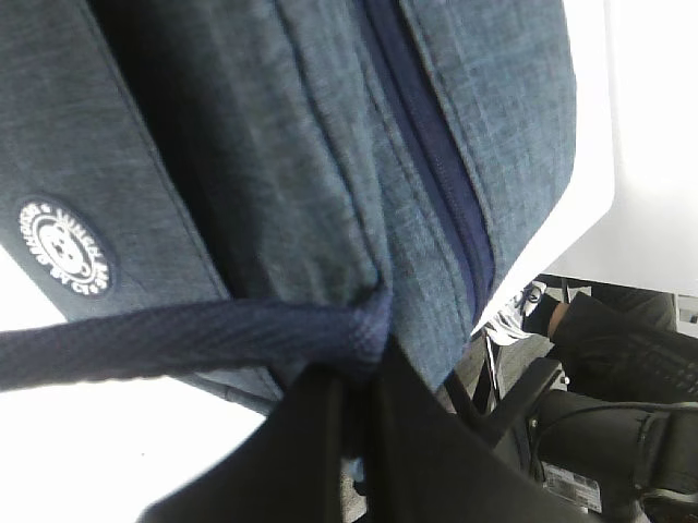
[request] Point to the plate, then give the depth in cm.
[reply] I'd need a view that shows the plate, and this one doesn't.
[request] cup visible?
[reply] no
